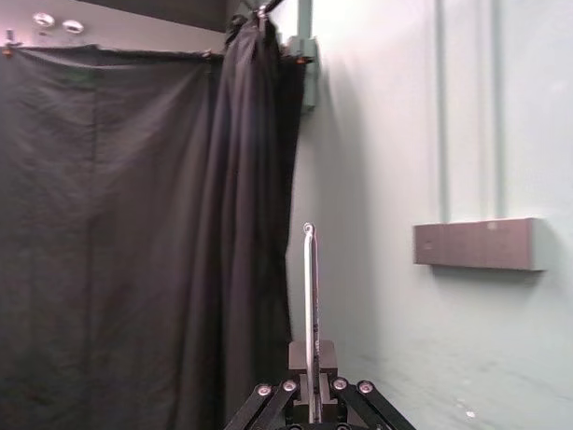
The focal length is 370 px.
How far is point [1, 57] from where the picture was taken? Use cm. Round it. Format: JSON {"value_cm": 125}
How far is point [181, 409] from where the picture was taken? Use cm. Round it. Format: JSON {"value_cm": 103}
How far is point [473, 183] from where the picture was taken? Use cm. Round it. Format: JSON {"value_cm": 72}
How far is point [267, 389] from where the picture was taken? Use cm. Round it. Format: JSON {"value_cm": 14}
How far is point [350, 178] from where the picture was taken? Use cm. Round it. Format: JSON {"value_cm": 113}
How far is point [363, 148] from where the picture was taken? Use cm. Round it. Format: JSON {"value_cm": 108}
